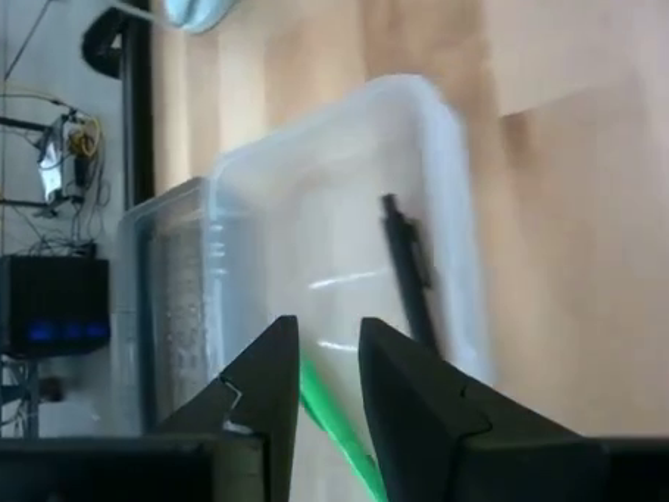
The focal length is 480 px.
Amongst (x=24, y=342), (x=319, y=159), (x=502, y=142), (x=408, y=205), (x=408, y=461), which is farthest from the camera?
(x=24, y=342)

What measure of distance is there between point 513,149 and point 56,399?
3.057 metres

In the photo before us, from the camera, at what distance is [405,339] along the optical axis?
94 mm

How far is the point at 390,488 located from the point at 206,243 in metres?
0.183

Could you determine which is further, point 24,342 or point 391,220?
point 24,342

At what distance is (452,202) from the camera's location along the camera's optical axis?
170 millimetres

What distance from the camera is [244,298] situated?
24.6 centimetres

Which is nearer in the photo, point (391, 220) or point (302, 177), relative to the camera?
point (391, 220)

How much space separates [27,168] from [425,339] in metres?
3.244

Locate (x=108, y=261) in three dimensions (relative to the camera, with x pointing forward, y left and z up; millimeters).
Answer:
(2233, 1111, -50)

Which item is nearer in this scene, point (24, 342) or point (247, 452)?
point (247, 452)

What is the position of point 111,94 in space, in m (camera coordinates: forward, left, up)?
(2.361, 1.159, 0.810)

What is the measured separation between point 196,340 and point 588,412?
0.228m

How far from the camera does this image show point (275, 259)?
0.252m

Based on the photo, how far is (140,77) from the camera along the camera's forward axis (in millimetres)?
370

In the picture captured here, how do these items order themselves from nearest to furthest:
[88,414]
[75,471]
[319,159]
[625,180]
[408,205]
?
[75,471] → [625,180] → [408,205] → [319,159] → [88,414]

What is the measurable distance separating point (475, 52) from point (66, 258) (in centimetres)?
232.9

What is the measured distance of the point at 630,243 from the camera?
15.4cm

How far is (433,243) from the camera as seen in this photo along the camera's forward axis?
0.640ft

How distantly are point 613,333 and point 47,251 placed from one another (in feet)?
9.450

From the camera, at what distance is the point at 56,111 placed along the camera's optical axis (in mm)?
2638

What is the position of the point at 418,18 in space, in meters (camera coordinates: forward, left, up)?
(0.208, -0.035, 0.099)

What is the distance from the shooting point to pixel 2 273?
6.423 ft
